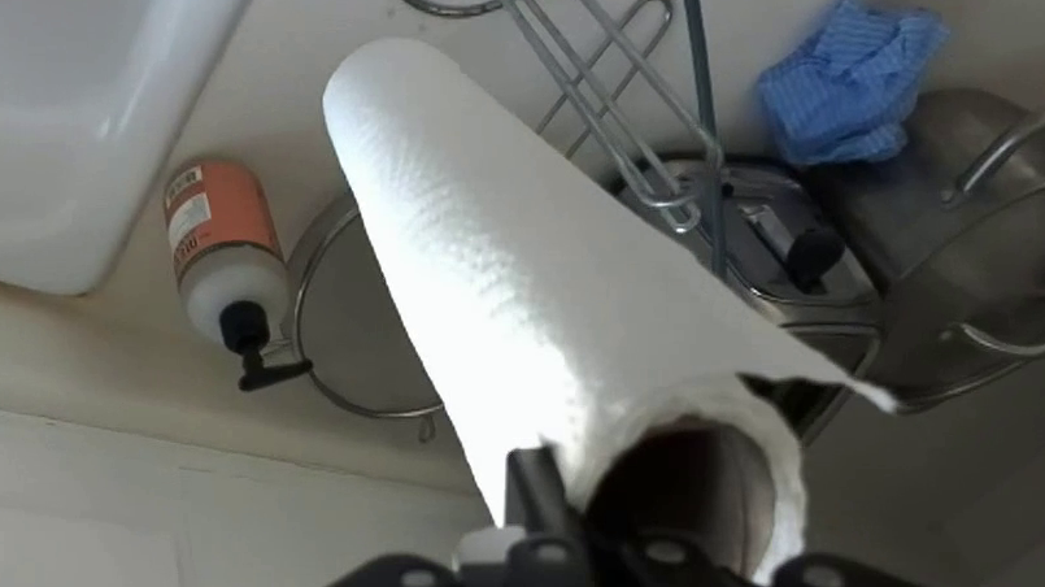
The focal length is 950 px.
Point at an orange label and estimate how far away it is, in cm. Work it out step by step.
Position in the image: (213, 192)
Endpoints: (166, 226), (264, 202)
Size in pixels = √((264 - 166)² + (226 - 202)²) = 101 px
Physical size ≈ 6.2 cm
Depth = focal length × physical size / size in pixels = 950 × 6.2 / 101 = 58.3 cm
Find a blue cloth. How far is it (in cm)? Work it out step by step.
Position in the image: (836, 92)
Endpoints: (786, 58), (912, 108)
Size in pixels = √((912 - 786)² + (108 - 58)²) = 136 px
Physical size ≈ 9.4 cm
Depth = focal length × physical size / size in pixels = 950 × 9.4 / 136 = 65.7 cm
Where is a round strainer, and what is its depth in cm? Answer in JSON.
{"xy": [345, 333], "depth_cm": 70.5}
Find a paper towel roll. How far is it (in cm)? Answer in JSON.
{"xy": [588, 342], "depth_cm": 15.9}
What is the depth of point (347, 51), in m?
0.59
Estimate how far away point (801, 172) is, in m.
0.75
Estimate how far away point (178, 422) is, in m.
0.68
